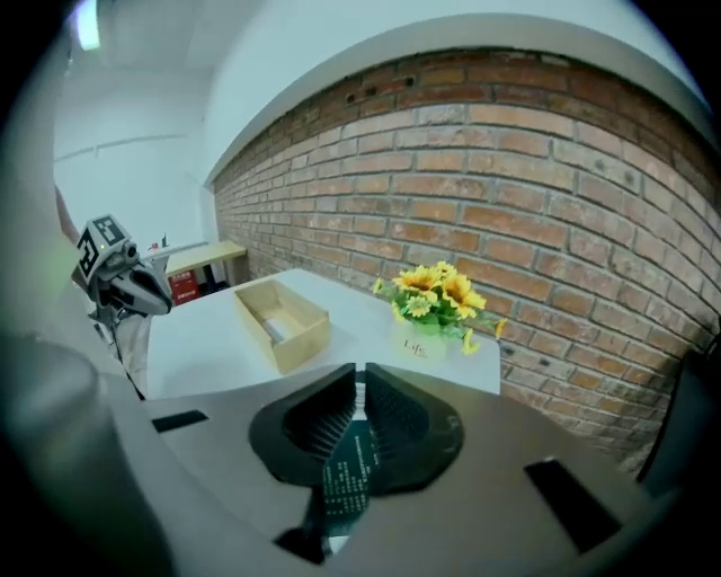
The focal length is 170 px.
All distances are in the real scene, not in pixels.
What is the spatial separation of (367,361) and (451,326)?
0.538 ft

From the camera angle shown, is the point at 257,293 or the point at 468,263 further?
the point at 257,293

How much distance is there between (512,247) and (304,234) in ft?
2.267

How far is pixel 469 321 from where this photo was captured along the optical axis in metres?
0.386

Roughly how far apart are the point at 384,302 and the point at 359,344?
0.199 meters

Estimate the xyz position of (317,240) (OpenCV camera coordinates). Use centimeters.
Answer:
(-17.1, -17.6, 63.9)

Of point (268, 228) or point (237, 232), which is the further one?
point (237, 232)

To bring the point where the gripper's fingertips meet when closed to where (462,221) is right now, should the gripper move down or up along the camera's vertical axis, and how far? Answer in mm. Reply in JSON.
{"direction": "up", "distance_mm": 196}

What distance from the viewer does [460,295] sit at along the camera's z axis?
0.855 ft

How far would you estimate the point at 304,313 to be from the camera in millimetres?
364

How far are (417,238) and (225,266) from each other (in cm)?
246.1

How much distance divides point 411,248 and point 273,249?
30.91 inches

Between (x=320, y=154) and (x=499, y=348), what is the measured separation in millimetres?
799

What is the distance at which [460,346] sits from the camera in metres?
0.345

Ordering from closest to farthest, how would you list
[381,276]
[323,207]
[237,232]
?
[381,276], [323,207], [237,232]

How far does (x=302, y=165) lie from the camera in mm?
575

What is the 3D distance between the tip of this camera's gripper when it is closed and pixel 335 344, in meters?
0.255

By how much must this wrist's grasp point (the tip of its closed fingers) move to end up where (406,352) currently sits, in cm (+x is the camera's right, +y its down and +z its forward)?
(9.4, 7.4, 20.2)

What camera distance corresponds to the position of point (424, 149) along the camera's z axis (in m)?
0.325

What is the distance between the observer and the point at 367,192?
45.1 cm

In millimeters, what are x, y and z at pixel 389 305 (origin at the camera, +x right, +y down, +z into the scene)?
(84, 60, 503)

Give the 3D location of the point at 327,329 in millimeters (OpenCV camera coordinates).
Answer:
(-66, 86, 323)

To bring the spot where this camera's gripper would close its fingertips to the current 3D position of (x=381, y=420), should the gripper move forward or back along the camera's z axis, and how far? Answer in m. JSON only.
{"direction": "back", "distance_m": 0.023}

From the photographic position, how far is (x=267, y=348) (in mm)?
256

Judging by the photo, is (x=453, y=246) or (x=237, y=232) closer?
(x=453, y=246)

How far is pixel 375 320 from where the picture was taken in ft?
1.423

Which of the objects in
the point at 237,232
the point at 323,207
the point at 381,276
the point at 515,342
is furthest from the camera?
the point at 237,232
